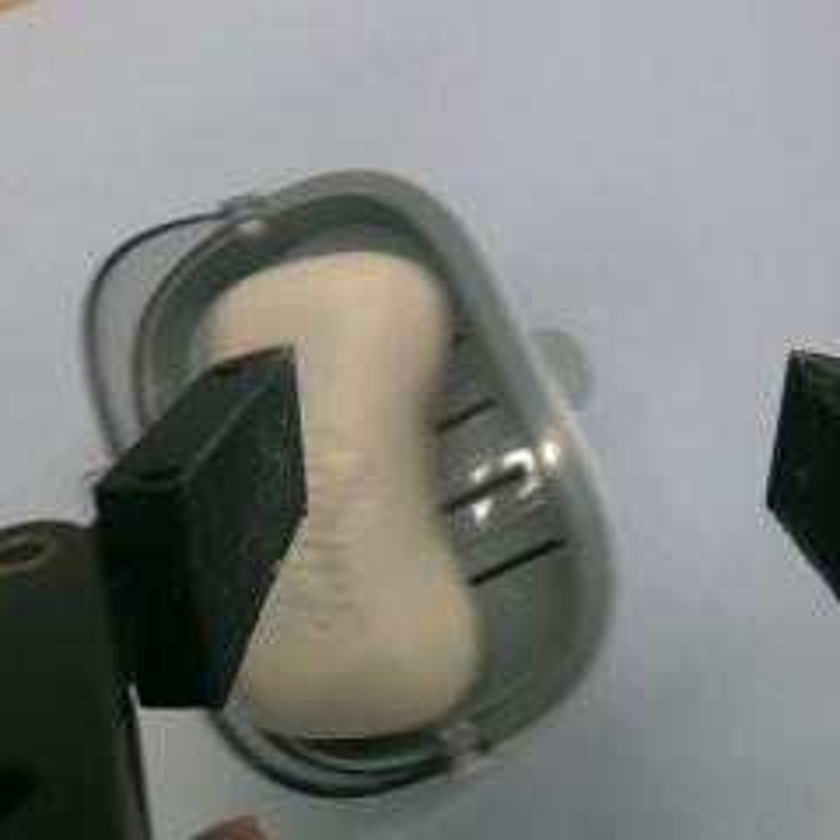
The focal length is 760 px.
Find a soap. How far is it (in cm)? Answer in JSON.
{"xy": [362, 649], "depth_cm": 13.4}
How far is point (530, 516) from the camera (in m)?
0.155
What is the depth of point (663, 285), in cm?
21.8
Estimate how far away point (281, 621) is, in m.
0.134
